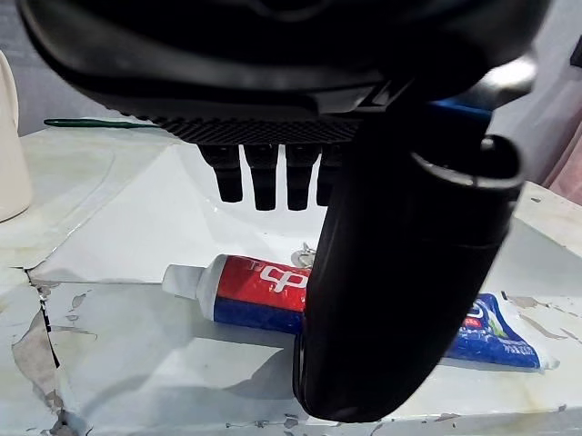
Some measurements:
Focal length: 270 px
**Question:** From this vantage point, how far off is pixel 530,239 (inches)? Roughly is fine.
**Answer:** 12 inches.

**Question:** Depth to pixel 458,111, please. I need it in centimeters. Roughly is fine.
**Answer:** 5 centimeters.

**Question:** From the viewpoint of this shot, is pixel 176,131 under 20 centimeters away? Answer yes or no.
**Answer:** Yes.

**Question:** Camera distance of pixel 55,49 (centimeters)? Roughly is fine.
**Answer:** 4 centimeters.

